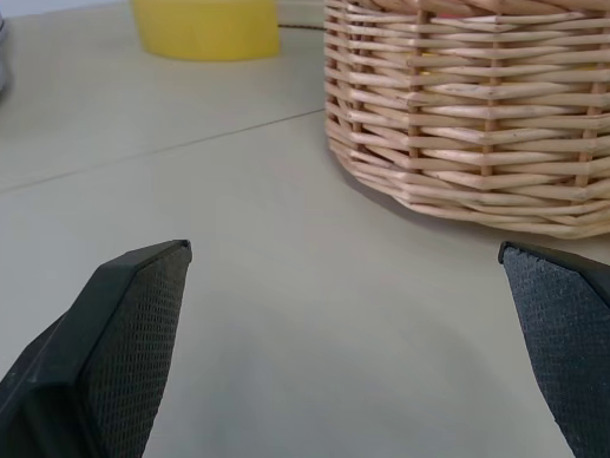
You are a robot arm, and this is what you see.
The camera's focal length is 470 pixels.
the spot at pixel (486, 23) camera range ... 157 millimeters.
the basket located at (506, 80) ↔ the spot at pixel (52, 170) distance ... 240 millimeters.
